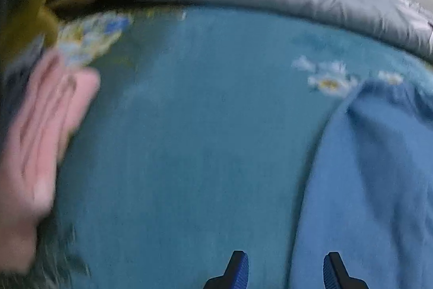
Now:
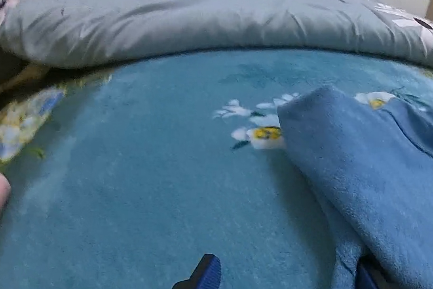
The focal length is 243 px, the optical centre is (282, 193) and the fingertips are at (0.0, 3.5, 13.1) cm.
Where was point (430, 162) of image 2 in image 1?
[421, 128]
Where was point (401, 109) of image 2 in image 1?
[411, 89]
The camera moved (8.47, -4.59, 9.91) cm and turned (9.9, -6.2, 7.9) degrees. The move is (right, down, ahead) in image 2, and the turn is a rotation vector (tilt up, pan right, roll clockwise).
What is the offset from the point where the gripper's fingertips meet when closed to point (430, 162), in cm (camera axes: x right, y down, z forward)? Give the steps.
Match in image 1: (421, 128)
Lens distortion: too large to triangulate
Estimated depth ≈ 17.5 cm
Right of the camera ≈ 12.3 cm
Down from the camera ≈ -2.5 cm
From the fingertips = (right, down, depth) - fingertips = (12.3, -2.5, 17.5) - (0.0, 3.5, 13.1) = (12.3, -6.0, 4.4) cm
Between the fingers? no
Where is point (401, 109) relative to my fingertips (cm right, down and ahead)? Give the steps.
Match in image 1: (411, 89)
Lens distortion: too large to triangulate
Estimated depth ≈ 20.0 cm
Right of the camera ≈ 11.3 cm
Down from the camera ≈ -7.9 cm
From the fingertips = (right, down, depth) - fingertips = (11.3, -7.9, 20.0) - (0.0, 3.5, 13.1) = (11.3, -11.4, 6.9) cm
Between the fingers? no
